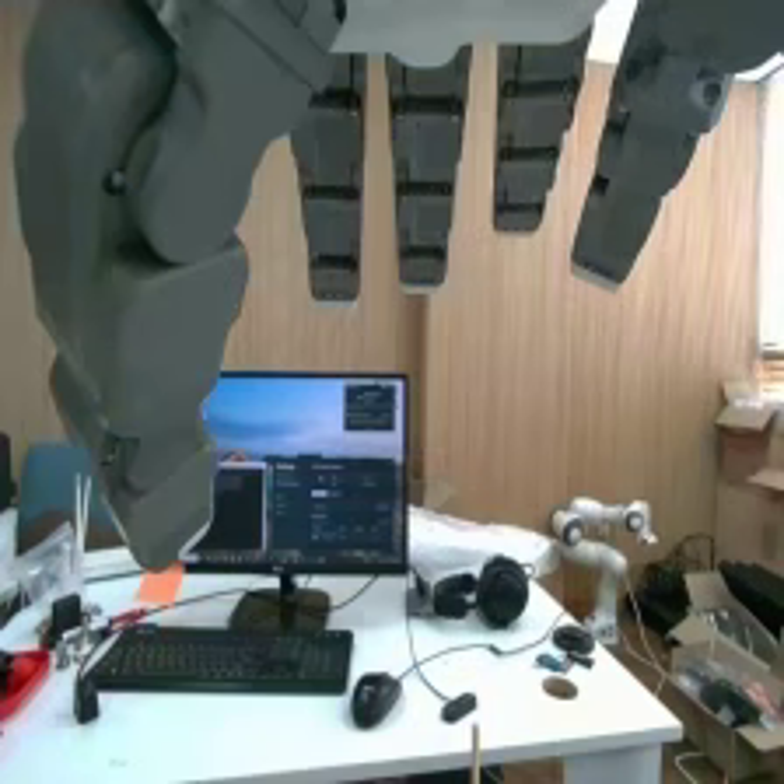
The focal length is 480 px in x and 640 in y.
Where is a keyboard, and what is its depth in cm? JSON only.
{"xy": [145, 656], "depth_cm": 85.5}
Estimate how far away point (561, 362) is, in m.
2.724
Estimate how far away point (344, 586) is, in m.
1.194
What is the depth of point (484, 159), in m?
2.631
